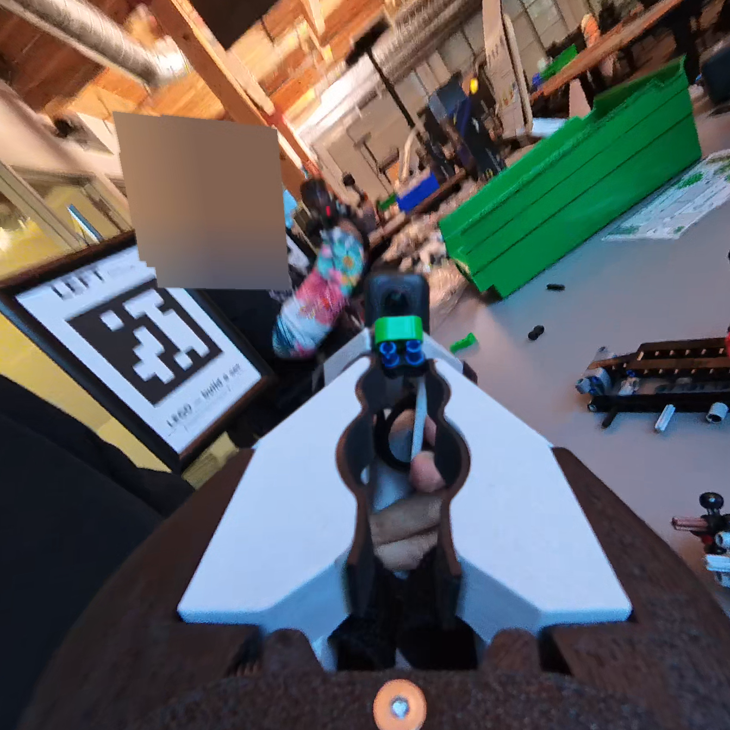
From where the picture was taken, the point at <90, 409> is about 240 centimeters away.
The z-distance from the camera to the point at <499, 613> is 6 centimeters.
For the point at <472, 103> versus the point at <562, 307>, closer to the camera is the point at <562, 307>.
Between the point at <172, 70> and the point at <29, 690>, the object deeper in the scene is the point at <172, 70>.
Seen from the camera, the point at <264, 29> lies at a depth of 546 centimeters.
